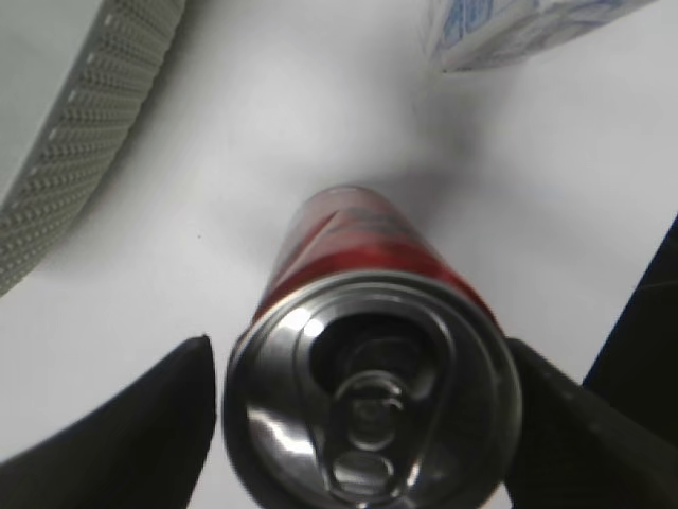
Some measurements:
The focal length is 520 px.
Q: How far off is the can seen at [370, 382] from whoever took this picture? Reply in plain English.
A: The camera depth at the can seen at [370, 382] is 8.7 cm.
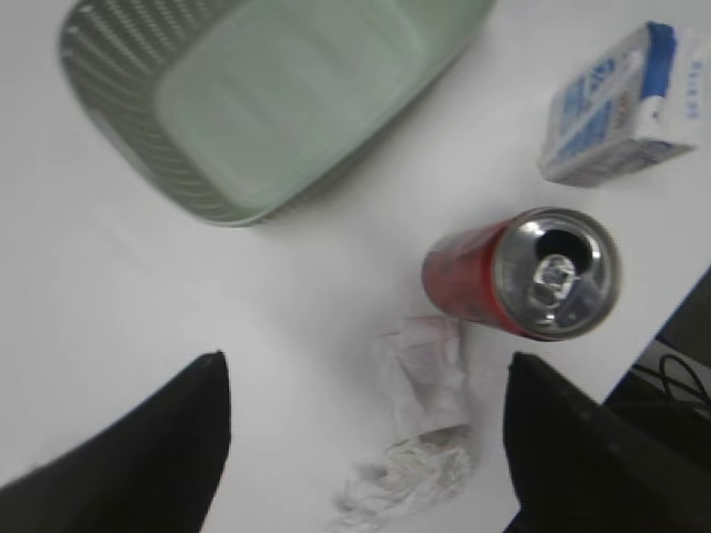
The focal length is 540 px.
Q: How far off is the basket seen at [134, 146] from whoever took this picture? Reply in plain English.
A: The camera depth at the basket seen at [134, 146] is 28.3 cm.
